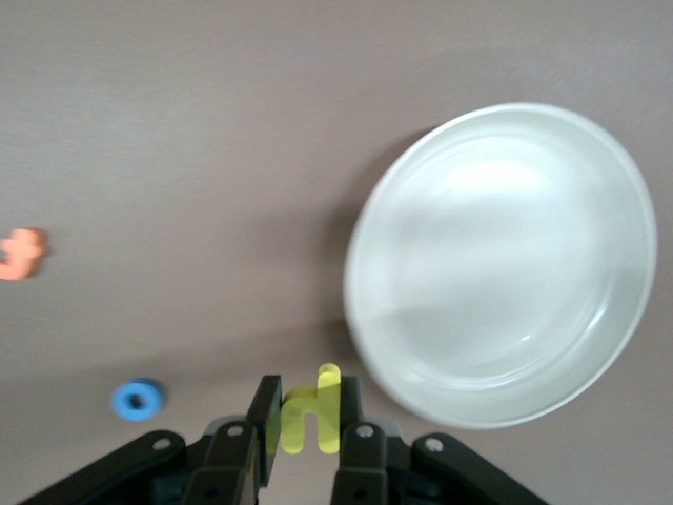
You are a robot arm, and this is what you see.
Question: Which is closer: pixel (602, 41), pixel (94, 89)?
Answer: pixel (94, 89)

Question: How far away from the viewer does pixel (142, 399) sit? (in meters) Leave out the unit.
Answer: 0.247

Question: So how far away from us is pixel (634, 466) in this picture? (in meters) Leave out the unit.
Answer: 0.313

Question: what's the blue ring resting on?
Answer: it's resting on a plain greyish-beige surface.

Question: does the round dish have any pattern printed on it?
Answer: no, it's plain white and shiny with no printed pattern.

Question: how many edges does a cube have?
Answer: twelve edges

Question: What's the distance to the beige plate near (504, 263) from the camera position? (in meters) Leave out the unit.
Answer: 0.260

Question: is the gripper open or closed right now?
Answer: it's closed around a small yellow piece.

